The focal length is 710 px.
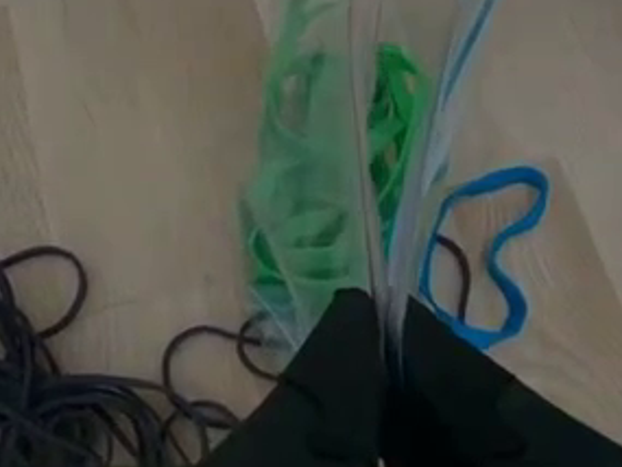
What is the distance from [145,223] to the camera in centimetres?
23.1

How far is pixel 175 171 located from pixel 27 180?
4.9cm

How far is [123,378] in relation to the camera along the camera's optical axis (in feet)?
0.697

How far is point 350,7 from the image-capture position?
0.256 metres

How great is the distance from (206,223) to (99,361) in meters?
0.054

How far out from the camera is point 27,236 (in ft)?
0.748

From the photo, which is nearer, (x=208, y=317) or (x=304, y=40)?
(x=208, y=317)

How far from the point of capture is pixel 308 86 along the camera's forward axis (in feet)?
0.804

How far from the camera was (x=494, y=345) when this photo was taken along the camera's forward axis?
226mm

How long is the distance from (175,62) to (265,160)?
0.049m

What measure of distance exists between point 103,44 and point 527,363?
0.589ft

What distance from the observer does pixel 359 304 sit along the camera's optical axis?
99 mm

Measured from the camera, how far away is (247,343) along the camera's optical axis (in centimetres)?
22.2

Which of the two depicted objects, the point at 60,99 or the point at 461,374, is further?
the point at 60,99

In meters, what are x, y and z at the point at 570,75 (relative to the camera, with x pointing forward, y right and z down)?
(0.254, 0.095, -0.058)

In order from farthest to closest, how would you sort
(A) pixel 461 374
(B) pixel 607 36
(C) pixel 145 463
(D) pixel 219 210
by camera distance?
(B) pixel 607 36 > (D) pixel 219 210 > (C) pixel 145 463 > (A) pixel 461 374

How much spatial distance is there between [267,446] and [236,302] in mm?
165

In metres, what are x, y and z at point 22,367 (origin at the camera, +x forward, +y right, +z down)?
(0.203, -0.082, 0.038)

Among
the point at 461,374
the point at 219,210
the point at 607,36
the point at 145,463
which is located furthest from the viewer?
the point at 607,36

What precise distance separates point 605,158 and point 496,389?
0.646 feet

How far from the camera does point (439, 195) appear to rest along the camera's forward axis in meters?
0.239

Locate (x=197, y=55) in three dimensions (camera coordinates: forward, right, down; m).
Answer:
(0.248, -0.040, -0.063)

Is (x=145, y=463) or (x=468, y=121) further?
(x=468, y=121)
